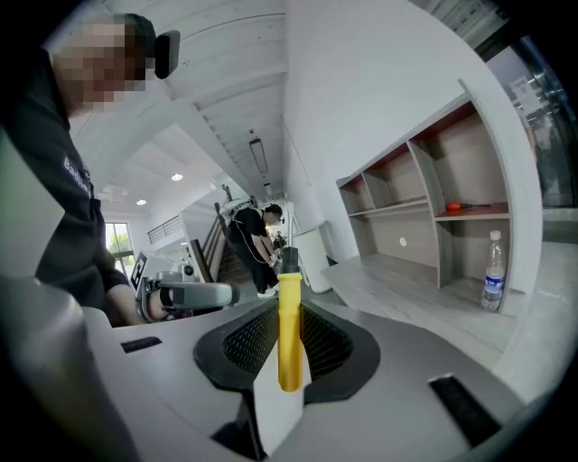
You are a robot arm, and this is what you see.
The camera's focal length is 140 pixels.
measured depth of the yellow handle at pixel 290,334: 10 cm
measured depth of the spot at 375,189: 60 cm
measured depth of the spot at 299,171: 217 cm
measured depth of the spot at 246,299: 188 cm
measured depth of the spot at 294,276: 11 cm
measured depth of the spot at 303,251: 140 cm
